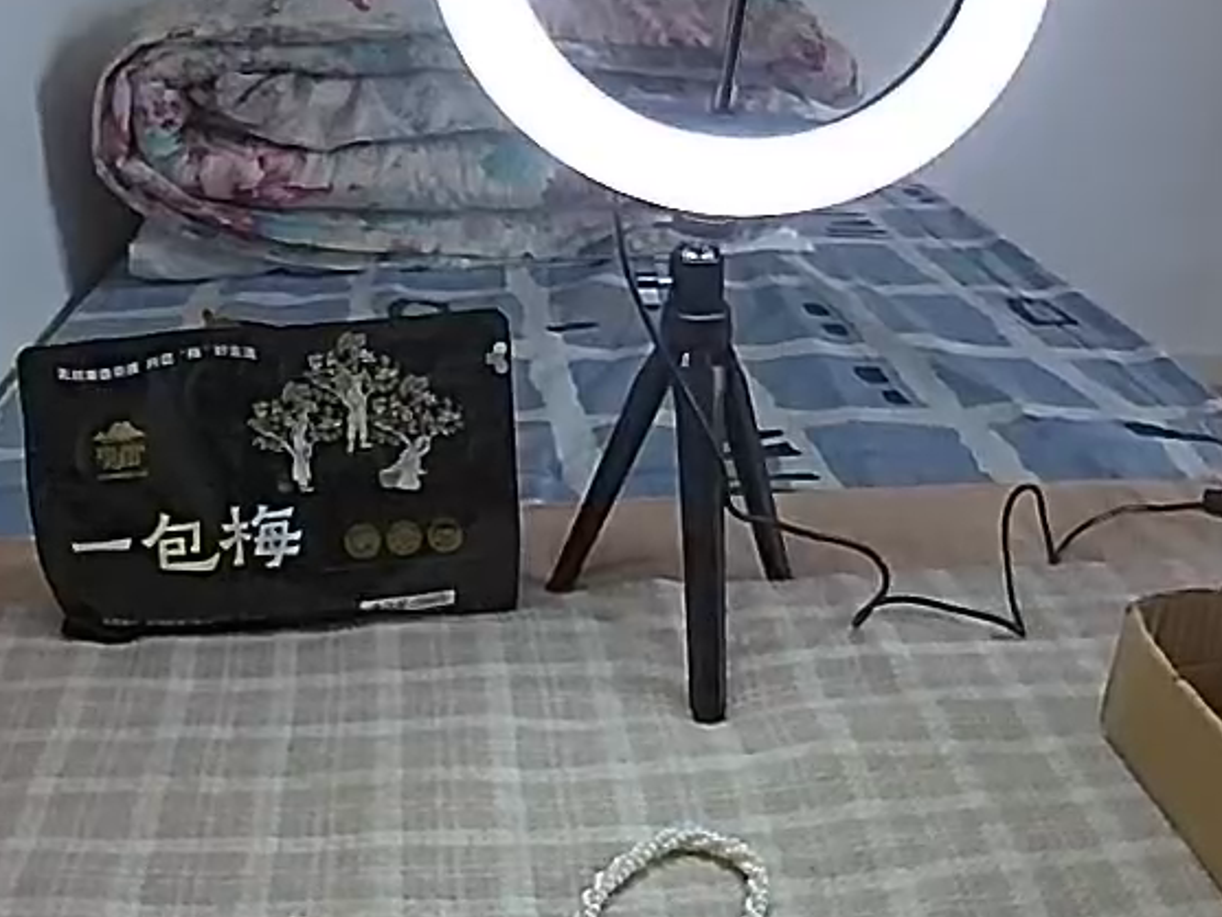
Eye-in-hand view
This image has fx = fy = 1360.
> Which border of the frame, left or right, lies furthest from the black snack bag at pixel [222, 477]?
Right
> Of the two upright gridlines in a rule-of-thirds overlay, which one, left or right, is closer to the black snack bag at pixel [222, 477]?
Left
